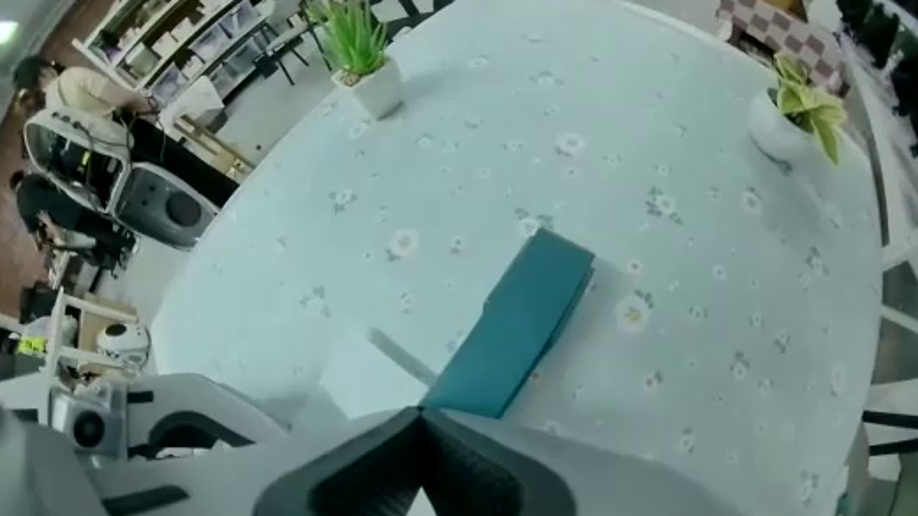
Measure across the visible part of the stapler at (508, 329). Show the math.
Actual size ≈ 3.2 cm
Endpoints: (481, 312), (545, 354)
Apparent size = √((545 - 481)² + (354 - 312)²) = 77 px
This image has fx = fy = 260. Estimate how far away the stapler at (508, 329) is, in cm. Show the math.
Depth = focal length × actual size / apparent size = 260 × 3.2 / 77 = 10.8 cm
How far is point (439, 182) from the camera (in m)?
0.19
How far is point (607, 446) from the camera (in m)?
0.11
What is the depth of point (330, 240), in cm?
20.7
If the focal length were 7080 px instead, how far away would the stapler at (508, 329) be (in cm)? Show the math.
Depth = focal length × actual size / apparent size = 7080 × 3.2 / 77 = 294.2 cm
